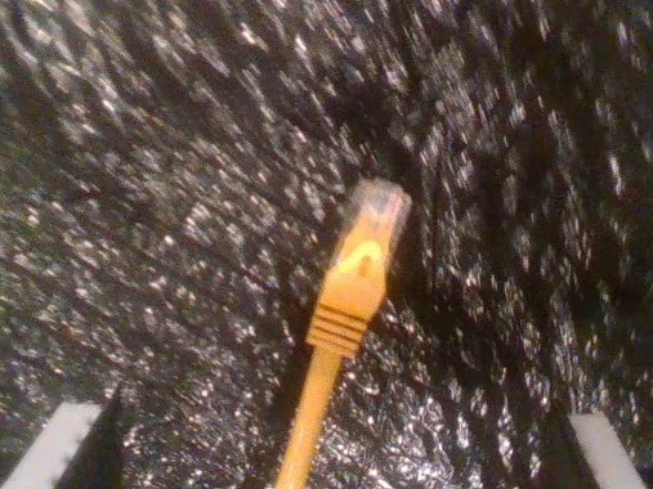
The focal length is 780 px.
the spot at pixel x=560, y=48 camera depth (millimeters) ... 174
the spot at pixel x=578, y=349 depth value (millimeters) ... 190
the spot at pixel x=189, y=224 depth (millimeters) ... 177
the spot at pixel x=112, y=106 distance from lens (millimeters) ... 170
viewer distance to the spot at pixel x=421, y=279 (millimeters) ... 183
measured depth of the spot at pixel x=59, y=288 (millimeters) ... 178
